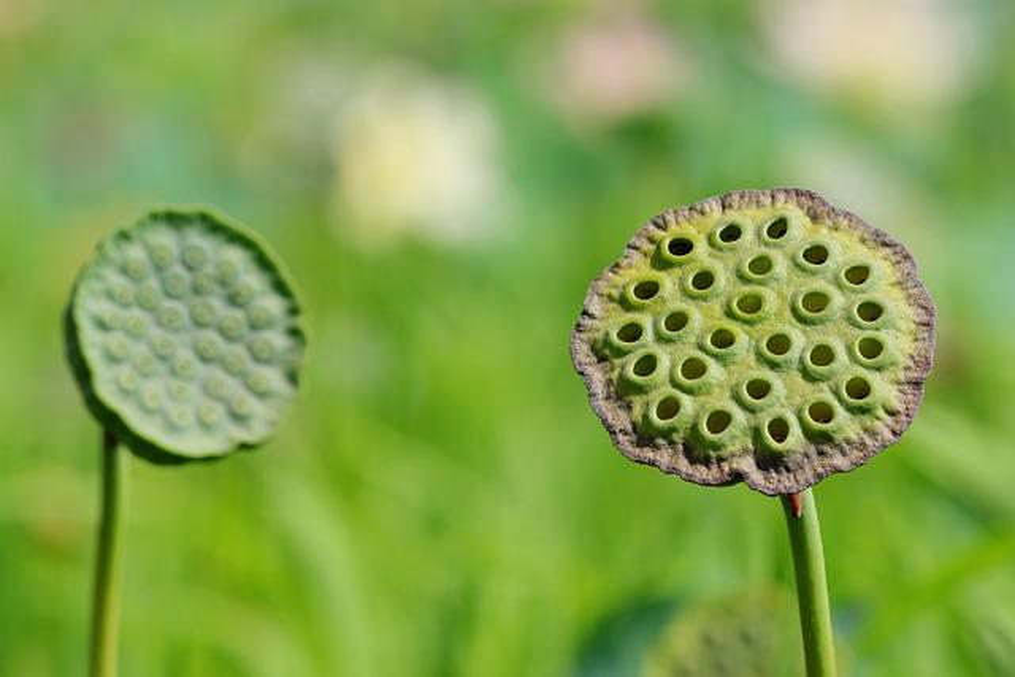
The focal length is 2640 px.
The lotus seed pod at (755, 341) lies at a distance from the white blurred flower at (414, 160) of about one hundred fifteen centimetres.
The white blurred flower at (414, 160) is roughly fourteen centimetres across.
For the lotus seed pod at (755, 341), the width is eleven centimetres.
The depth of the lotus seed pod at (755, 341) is eighty-three centimetres.
